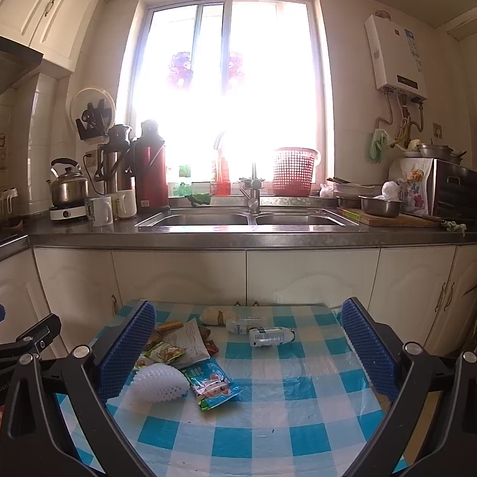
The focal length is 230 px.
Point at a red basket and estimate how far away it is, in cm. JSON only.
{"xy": [293, 163], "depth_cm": 99.3}
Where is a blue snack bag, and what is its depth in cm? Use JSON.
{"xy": [212, 387], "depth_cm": 33.1}
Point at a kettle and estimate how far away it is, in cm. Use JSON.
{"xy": [69, 191], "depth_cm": 77.9}
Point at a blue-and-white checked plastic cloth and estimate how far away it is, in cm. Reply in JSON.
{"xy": [306, 411], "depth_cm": 29.0}
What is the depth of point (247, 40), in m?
1.009
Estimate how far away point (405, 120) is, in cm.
95.9
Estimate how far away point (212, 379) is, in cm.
35.3
